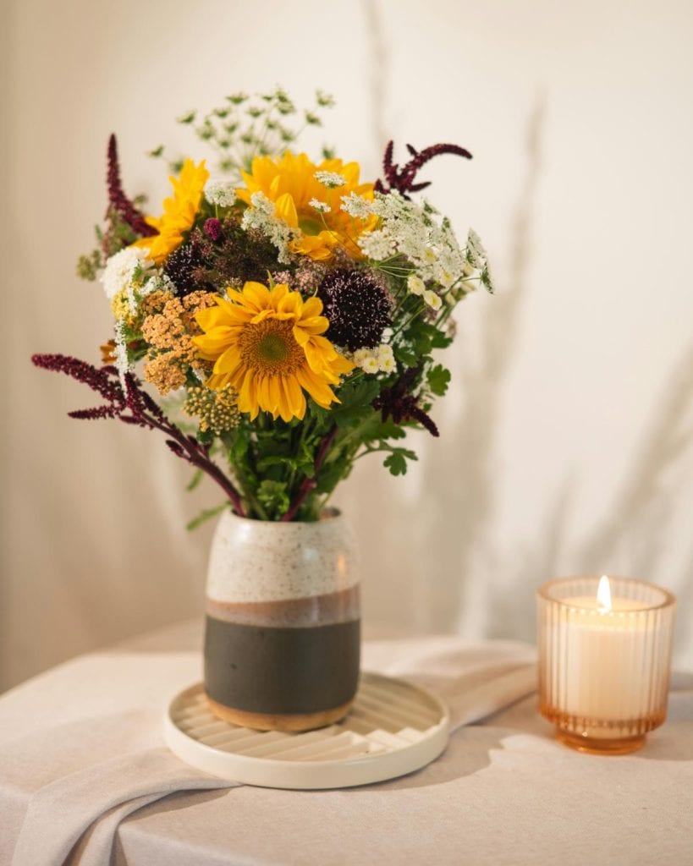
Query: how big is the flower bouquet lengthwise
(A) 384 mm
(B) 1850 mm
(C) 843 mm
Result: A
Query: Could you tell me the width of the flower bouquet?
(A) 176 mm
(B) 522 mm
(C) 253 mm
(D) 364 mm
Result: C
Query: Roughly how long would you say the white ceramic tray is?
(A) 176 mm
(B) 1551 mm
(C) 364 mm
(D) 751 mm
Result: A
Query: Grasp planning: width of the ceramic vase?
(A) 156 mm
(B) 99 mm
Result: B
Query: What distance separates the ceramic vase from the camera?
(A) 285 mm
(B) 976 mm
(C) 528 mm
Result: B
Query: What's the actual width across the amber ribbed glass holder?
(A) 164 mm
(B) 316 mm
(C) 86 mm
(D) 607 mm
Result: C
